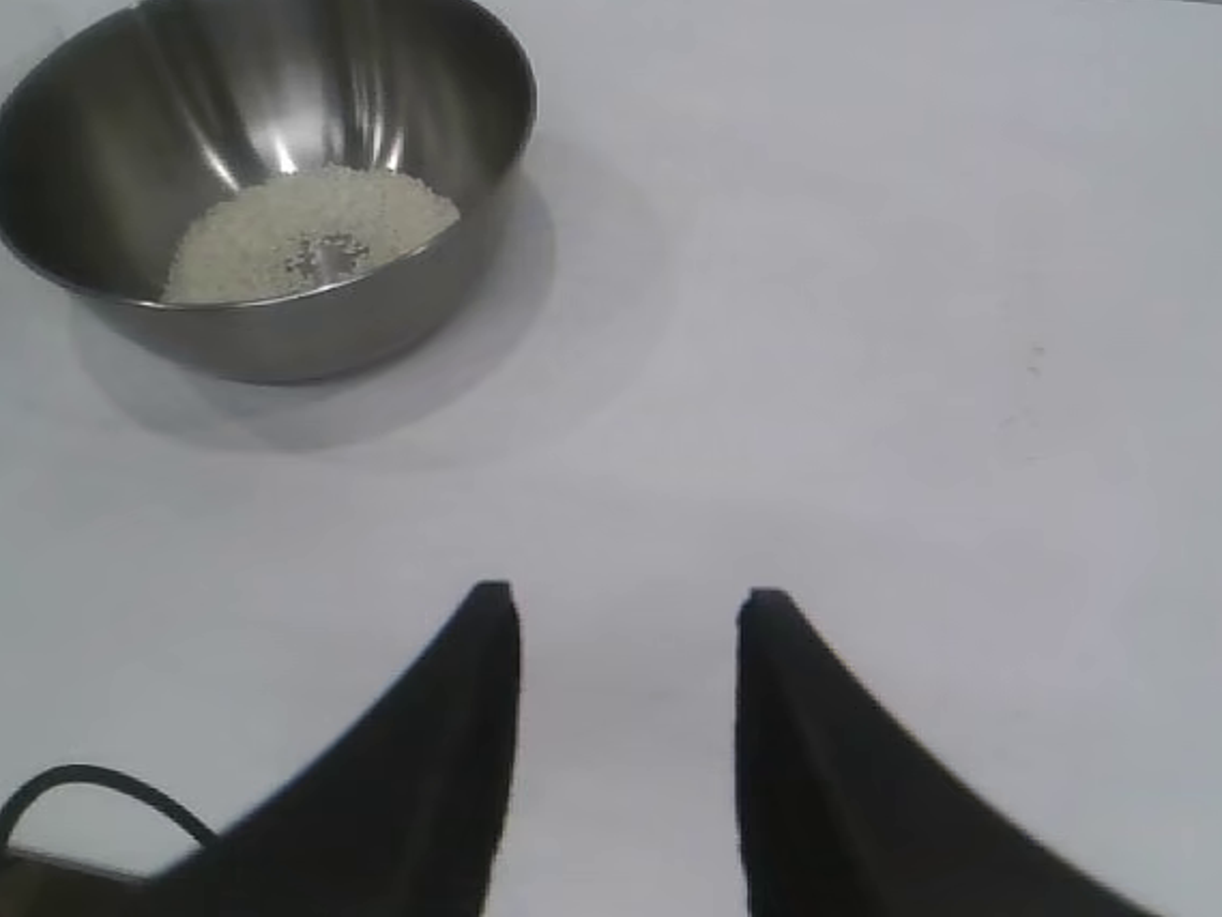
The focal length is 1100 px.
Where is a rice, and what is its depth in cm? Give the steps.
Location: (310, 235)
Endpoints: (173, 259), (451, 203)
Apparent size = √((451 - 173)² + (259 - 203)²) = 284 px
Real size ≈ 12.0 cm
Depth = focal length · real size / apparent size = 1100 · 12.0 / 284 = 46.5 cm
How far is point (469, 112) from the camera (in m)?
0.488
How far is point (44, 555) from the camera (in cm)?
39.0
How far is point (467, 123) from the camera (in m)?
0.490
